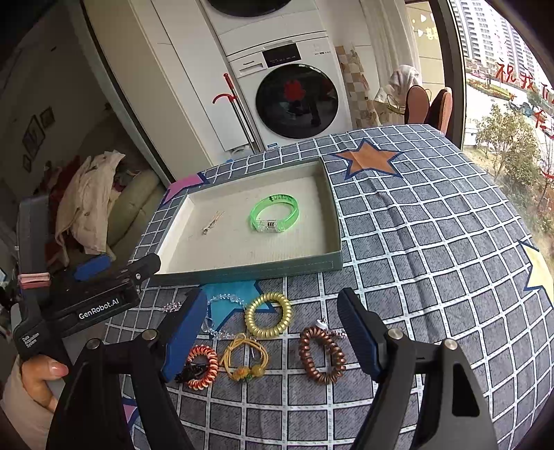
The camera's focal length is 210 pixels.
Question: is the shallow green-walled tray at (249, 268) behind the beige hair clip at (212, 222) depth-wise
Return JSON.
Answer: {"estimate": false}

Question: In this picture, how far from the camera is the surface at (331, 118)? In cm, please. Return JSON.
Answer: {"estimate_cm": 113.9}

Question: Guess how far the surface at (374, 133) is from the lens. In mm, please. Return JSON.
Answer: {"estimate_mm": 420}

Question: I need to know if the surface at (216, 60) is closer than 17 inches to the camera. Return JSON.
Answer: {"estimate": false}

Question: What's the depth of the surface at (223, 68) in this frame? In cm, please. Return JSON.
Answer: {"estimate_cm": 93.5}

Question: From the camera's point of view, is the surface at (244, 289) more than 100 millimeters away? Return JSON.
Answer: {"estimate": true}

